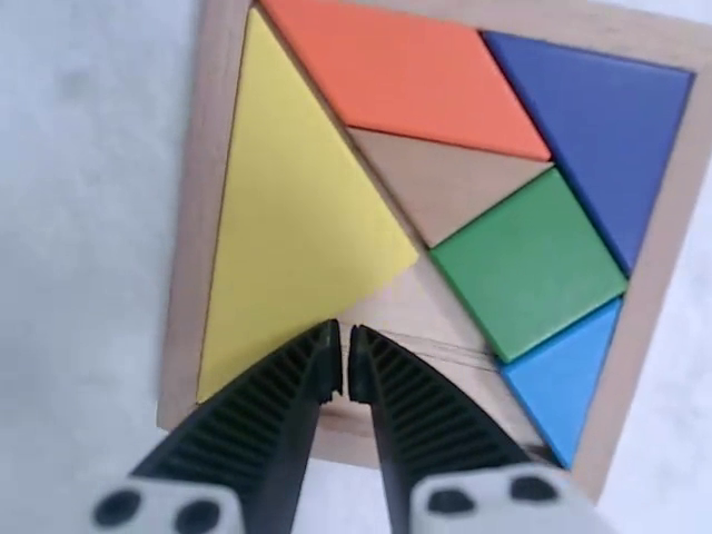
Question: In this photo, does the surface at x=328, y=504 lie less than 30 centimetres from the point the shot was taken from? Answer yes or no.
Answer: Yes.

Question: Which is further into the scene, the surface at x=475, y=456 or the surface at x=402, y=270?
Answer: surface at x=402, y=270

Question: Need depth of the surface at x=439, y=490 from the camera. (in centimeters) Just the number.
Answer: 7.6

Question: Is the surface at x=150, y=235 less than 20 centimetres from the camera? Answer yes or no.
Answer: Yes.

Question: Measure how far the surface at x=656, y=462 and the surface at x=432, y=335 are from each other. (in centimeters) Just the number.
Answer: 7.4

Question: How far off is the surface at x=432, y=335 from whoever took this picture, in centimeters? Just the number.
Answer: 13.4

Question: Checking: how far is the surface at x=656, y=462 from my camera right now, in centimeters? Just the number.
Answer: 14.1

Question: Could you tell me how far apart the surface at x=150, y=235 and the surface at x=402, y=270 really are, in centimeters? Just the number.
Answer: 6.7

